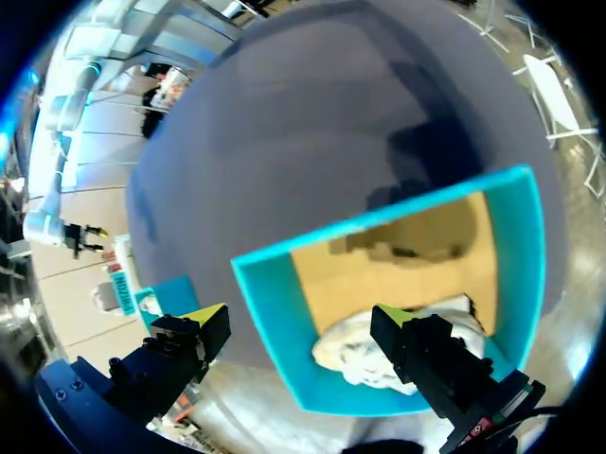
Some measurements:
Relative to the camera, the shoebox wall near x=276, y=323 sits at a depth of 0.277 metres.
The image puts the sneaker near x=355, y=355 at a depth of 0.249 metres.
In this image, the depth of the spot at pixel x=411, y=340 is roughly 0.063 metres.
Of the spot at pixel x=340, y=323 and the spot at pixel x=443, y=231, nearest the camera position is the spot at pixel x=443, y=231.
